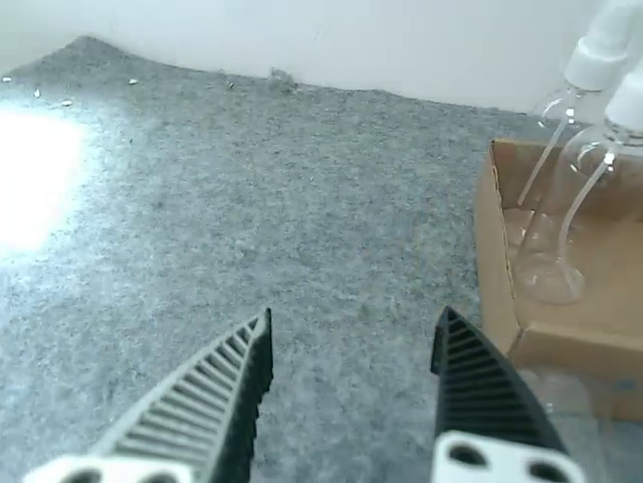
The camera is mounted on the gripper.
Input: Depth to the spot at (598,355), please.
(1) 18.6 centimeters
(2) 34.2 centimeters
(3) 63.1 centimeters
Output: 1
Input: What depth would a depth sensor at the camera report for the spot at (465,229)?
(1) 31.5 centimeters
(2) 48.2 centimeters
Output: 1
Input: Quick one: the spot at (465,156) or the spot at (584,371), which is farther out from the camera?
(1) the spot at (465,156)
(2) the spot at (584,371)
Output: 1
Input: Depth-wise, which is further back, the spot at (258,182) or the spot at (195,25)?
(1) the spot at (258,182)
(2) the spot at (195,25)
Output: 2
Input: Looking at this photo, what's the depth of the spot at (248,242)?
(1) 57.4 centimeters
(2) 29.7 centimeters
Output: 2
